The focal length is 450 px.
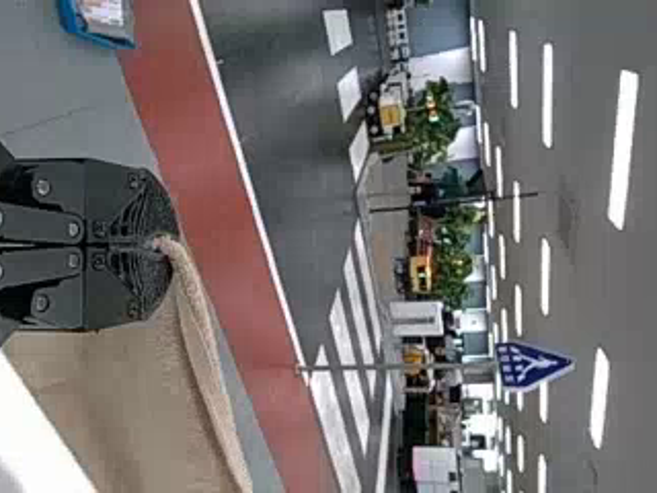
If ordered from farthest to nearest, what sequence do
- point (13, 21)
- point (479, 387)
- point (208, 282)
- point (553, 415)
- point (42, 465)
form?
1. point (479, 387)
2. point (553, 415)
3. point (208, 282)
4. point (13, 21)
5. point (42, 465)

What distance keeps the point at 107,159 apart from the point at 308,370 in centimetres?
241.4

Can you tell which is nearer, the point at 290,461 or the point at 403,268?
the point at 290,461

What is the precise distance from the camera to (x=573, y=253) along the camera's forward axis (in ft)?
17.608

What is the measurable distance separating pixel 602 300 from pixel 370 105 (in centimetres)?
573.2

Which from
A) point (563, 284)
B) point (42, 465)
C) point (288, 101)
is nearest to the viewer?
point (42, 465)

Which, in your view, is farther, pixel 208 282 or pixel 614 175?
pixel 614 175

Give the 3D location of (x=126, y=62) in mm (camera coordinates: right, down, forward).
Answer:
(-894, -814, 1946)

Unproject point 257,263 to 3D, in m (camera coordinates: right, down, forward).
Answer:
(-0.493, 0.121, 3.101)

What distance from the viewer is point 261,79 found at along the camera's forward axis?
11.498 ft

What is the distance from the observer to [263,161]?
3.375 meters

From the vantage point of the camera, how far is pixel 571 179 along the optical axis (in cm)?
516.2

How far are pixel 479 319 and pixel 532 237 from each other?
18.354 ft

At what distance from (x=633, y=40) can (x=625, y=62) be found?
0.220m

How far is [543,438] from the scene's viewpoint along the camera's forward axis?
26.028 ft

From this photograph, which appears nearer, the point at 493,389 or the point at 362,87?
the point at 362,87

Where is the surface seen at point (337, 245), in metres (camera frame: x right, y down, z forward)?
(0.110, -0.014, 5.333)

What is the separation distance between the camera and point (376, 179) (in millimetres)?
8278

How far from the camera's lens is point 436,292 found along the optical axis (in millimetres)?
10682

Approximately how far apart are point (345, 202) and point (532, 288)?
13.911 ft

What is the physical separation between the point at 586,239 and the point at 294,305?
3.359 metres

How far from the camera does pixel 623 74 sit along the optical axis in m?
3.391

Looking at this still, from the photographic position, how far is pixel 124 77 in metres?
1.915
